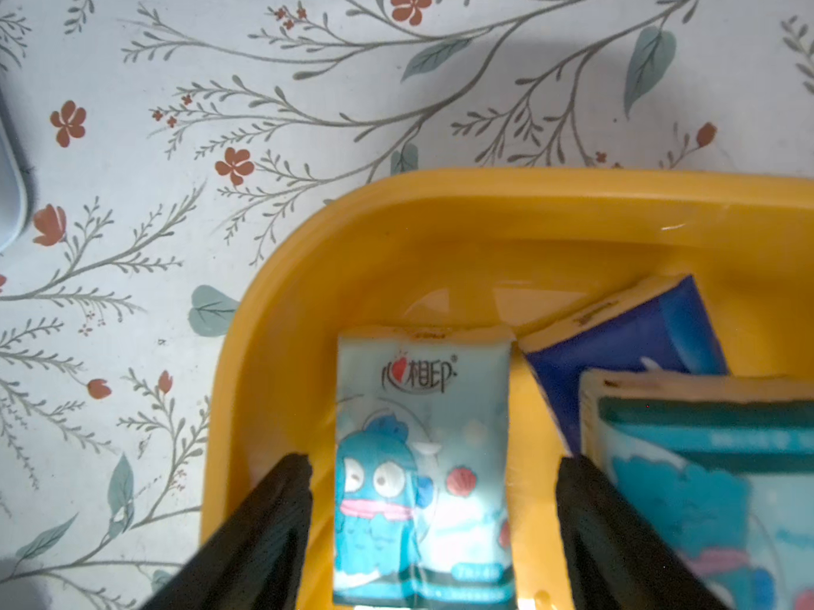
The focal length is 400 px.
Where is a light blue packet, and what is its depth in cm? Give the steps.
Position in the image: (417, 404)
Opposite edges: (335, 470), (505, 473)
Span in pixels = √((505 - 335)² + (473 - 470)²) = 170 px
Physical span ≈ 4.4 cm
Distance = focal length × physical span / span in pixels = 400 × 4.4 / 170 = 10.4 cm
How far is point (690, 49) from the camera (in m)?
0.145
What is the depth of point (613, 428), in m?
0.080
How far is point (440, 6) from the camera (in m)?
0.153
